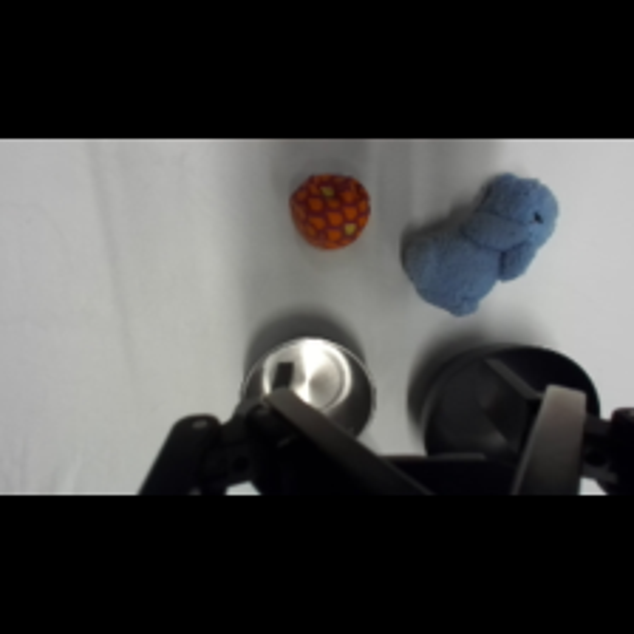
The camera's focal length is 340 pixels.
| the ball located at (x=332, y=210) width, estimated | 65 millimetres |
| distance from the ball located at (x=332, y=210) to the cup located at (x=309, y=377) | 180 millimetres |
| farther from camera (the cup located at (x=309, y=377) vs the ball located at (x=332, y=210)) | The cup |
